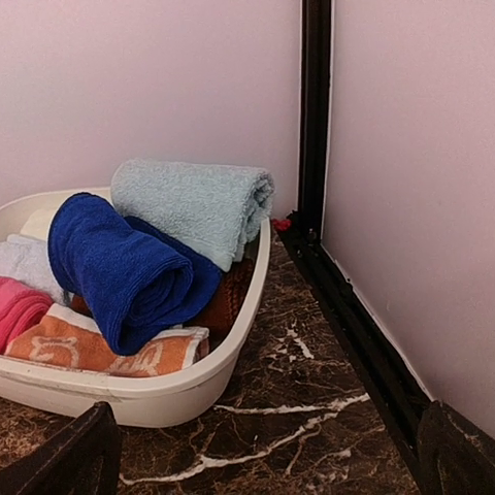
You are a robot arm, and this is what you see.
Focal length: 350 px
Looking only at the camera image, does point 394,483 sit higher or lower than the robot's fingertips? lower
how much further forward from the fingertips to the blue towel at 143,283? 10.7 cm
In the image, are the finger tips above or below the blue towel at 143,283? below
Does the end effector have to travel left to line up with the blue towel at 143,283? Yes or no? yes
